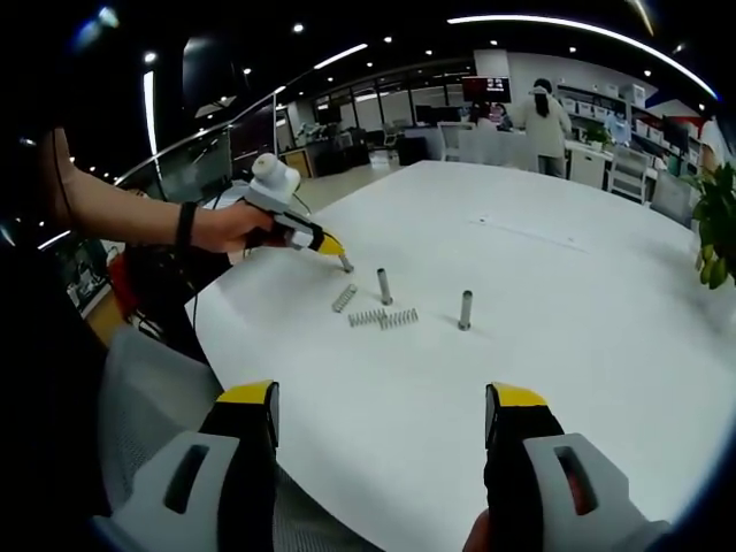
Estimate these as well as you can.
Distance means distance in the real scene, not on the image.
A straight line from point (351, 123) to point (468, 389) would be 629.5 cm long.
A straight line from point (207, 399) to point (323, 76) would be 676.4 cm long.
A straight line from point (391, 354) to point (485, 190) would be 63.2 cm long.
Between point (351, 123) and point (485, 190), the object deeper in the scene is point (351, 123).
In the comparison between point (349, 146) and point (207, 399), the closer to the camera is point (207, 399).
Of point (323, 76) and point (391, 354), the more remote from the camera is point (323, 76).
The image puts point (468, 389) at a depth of 23.0 cm.
